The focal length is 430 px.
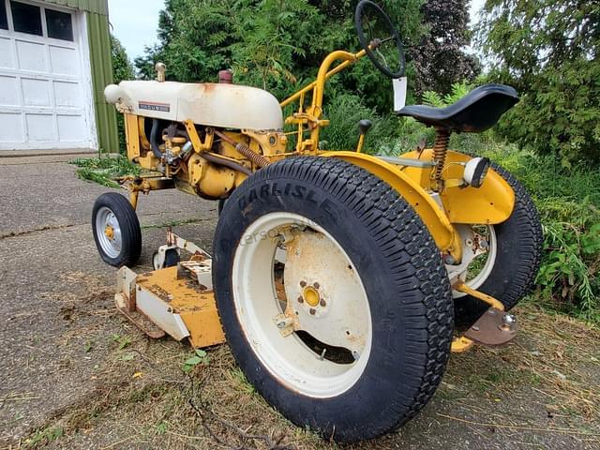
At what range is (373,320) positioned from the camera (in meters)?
1.29

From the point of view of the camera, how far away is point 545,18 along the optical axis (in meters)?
3.68

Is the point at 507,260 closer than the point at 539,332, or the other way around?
the point at 507,260

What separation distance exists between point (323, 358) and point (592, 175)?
3.28 metres

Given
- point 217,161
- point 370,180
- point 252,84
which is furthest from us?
point 252,84

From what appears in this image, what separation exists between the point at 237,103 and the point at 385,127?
15.4 ft

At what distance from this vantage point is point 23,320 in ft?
7.66

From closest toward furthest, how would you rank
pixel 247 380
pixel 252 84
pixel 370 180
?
pixel 370 180 < pixel 247 380 < pixel 252 84

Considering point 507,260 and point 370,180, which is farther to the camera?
point 507,260

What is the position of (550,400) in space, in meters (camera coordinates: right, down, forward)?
(1.12, 0.78, 1.90)

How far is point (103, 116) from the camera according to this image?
8.06m

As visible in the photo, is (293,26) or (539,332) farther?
(293,26)

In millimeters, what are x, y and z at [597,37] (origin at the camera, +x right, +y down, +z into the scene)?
(2503, -1573, 3586)

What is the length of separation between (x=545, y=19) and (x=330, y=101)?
3.63 meters

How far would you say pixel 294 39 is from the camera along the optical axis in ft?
22.1

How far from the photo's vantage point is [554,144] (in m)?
3.75

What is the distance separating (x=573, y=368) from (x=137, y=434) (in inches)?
81.3

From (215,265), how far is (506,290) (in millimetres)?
1389

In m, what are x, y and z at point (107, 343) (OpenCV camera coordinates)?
(-0.97, 0.60, 2.15)

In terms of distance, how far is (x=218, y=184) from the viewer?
9.70 feet

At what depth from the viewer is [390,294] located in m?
1.23

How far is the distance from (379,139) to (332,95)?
119 cm

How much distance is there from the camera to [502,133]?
4.13 m
